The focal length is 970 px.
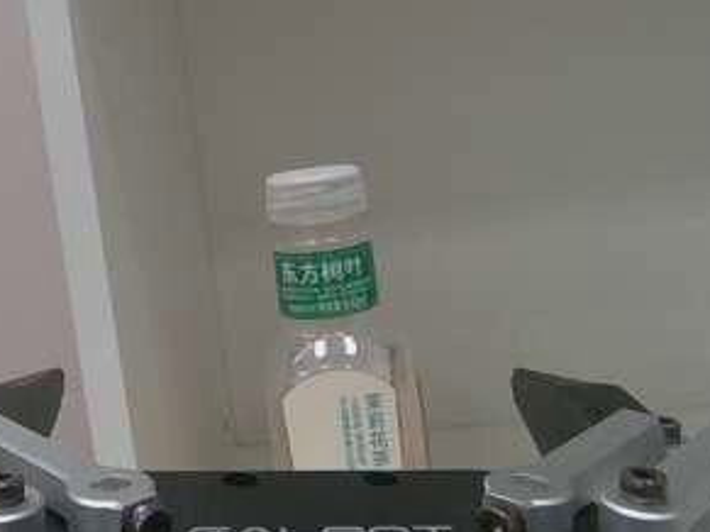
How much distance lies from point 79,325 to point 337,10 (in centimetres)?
30.0

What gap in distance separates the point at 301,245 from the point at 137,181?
0.12 metres

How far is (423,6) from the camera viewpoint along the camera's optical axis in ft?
2.00

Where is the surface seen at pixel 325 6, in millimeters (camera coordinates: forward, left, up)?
(609, 19, 167)

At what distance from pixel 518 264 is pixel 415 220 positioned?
7.2 cm

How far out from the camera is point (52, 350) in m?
0.67

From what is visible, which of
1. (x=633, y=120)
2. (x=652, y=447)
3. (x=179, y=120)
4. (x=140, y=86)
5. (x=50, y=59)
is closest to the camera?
(x=652, y=447)

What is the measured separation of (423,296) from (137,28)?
26.5 cm

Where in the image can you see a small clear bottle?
(333,350)

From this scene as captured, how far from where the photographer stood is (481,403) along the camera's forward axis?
26.05 inches

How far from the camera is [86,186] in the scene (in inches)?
15.42

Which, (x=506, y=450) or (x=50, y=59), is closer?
(x=50, y=59)

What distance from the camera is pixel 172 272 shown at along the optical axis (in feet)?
1.71

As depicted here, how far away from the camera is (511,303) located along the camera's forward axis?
649mm

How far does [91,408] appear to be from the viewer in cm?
41.2

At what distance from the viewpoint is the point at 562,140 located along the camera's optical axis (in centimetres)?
62.7

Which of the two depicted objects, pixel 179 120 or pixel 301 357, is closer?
pixel 301 357

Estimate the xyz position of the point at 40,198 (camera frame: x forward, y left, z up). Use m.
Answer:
(0.643, 0.217, 0.046)
